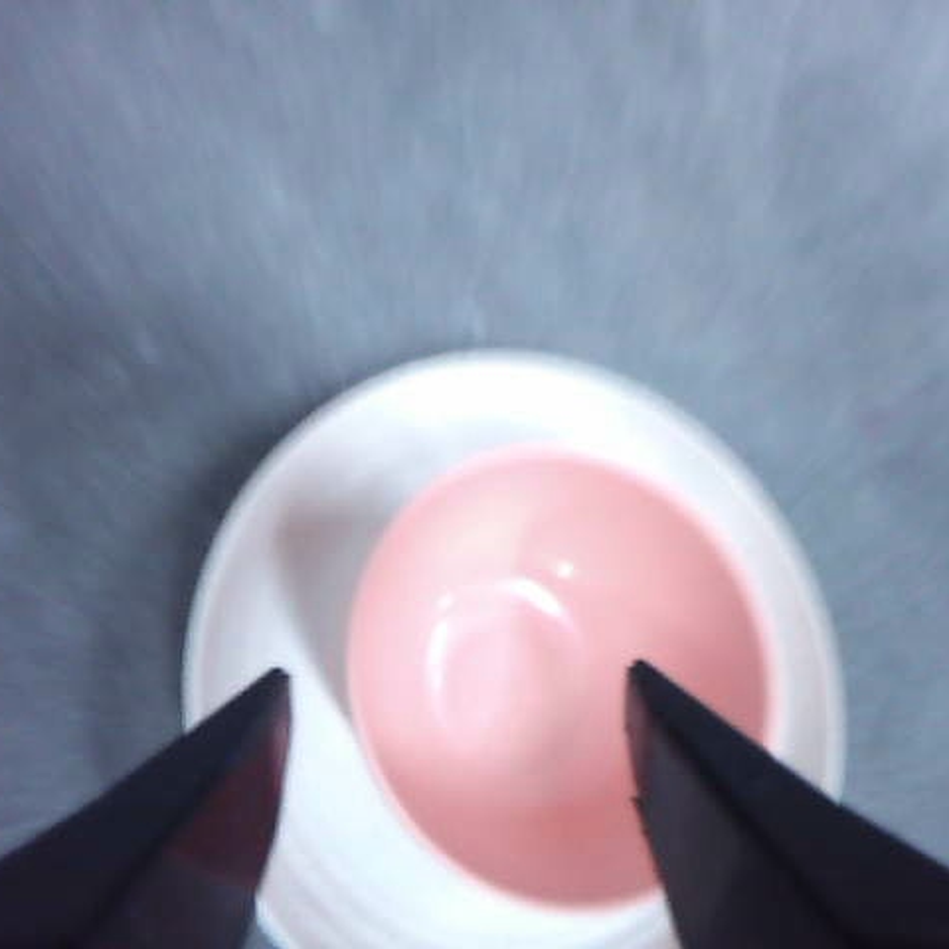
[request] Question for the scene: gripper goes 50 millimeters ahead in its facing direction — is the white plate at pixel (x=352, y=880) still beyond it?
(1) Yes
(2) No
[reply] (1)
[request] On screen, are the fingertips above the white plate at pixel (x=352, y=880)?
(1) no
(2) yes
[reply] (2)
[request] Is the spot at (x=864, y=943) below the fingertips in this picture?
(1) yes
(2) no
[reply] (1)
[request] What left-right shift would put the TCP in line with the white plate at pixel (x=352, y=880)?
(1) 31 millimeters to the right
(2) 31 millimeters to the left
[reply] (2)
